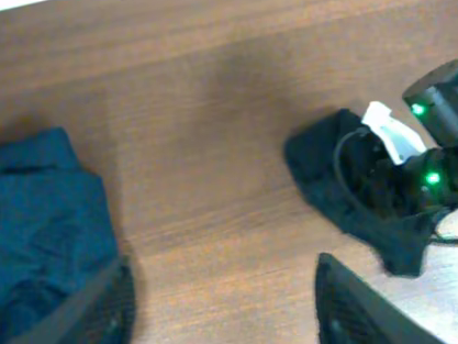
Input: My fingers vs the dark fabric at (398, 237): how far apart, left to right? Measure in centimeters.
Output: right 21.7
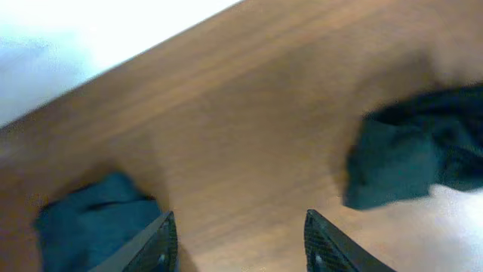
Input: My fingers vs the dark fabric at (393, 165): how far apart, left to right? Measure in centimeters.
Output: right 20.4
